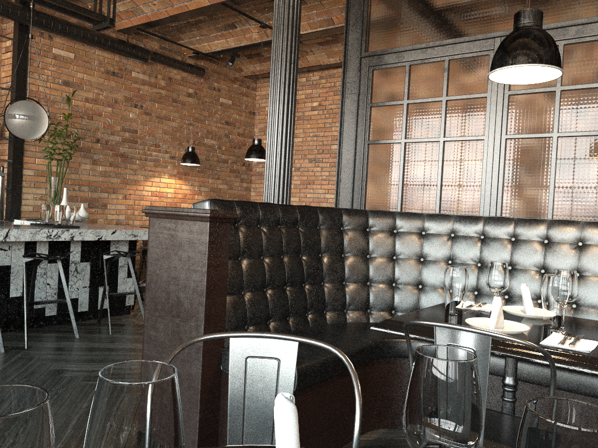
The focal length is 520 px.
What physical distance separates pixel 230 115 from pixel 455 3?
219 inches

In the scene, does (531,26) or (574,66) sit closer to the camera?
(531,26)

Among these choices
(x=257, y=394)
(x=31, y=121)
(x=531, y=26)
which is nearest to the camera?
(x=257, y=394)

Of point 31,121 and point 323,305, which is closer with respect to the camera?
point 323,305

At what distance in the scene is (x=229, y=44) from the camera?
7438 millimetres

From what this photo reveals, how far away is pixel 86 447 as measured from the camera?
462 millimetres

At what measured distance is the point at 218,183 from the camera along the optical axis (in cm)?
871

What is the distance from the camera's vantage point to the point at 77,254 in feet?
16.0

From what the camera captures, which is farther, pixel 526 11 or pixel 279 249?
pixel 279 249

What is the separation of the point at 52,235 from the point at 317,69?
17.9ft

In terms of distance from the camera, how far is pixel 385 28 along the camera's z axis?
4.14m

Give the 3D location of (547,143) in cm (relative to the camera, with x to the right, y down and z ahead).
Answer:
(164, -53, 342)

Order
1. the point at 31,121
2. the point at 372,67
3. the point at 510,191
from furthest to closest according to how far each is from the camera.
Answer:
1. the point at 31,121
2. the point at 372,67
3. the point at 510,191

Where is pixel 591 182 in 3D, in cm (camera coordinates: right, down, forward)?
(185, -26, 326)

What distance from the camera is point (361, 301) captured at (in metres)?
3.26

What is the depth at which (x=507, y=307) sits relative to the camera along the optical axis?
95.7 inches

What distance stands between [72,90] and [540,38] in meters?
6.00

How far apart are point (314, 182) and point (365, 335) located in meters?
5.87

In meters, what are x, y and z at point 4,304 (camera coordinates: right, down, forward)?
(-2.49, 0.68, 4.38)

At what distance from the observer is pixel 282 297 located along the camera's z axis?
9.40ft

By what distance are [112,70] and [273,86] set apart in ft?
13.9

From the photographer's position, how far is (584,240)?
9.45ft

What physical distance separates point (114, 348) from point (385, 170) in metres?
2.58
